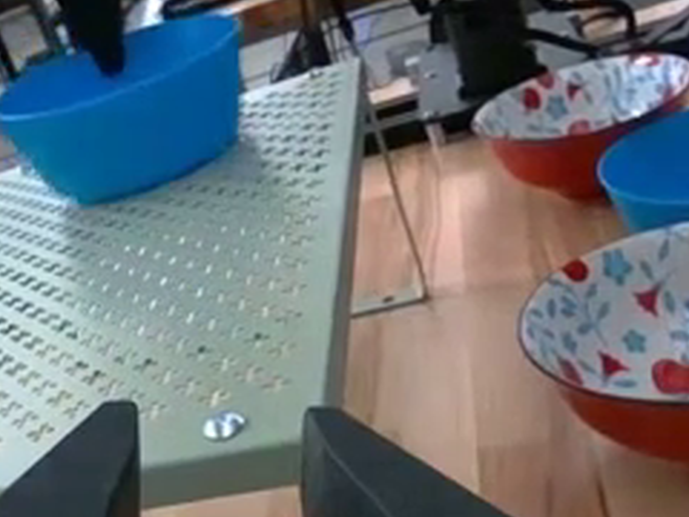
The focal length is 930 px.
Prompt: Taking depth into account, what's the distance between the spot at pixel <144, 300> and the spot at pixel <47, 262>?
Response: 0.083 m

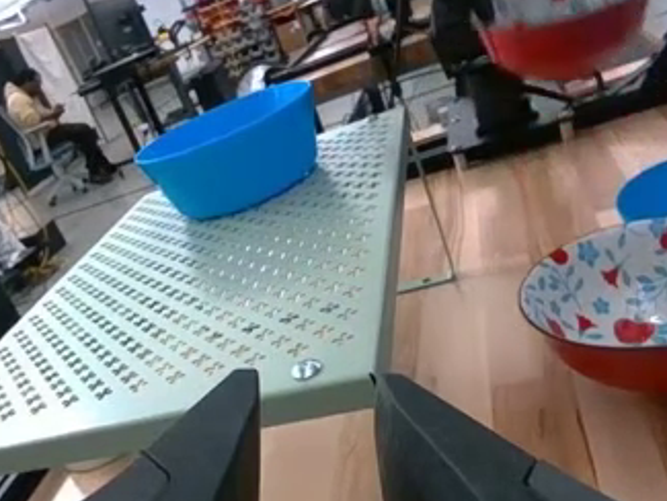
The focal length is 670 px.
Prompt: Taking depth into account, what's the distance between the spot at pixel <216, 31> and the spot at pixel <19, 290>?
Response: 2.343 m

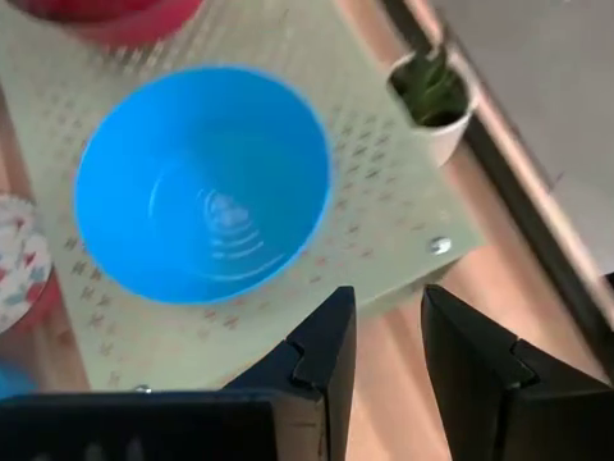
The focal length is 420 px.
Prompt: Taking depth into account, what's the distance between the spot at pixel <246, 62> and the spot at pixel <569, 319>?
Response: 0.320 m

